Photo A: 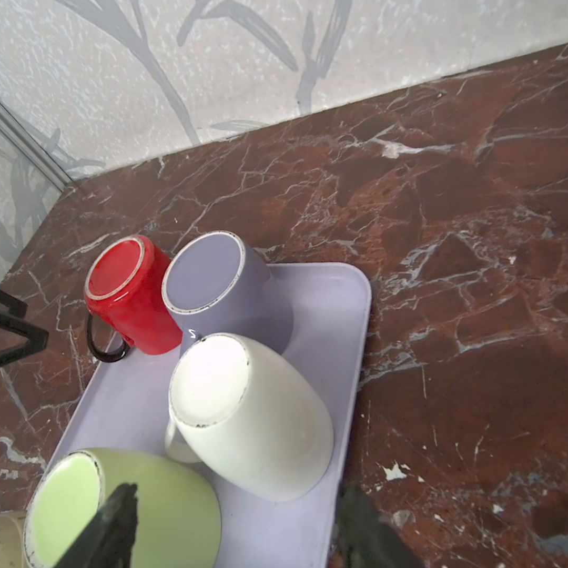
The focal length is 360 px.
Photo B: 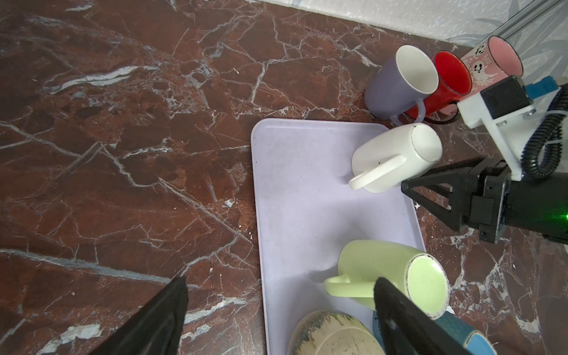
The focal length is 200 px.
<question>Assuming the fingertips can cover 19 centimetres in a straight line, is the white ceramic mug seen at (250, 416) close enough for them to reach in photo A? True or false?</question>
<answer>true</answer>
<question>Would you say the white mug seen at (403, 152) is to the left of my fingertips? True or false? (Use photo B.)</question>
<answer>false</answer>
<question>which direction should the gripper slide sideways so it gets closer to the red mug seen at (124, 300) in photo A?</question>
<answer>left</answer>
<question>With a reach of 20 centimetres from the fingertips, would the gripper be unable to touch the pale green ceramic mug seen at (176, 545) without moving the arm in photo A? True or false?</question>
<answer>false</answer>
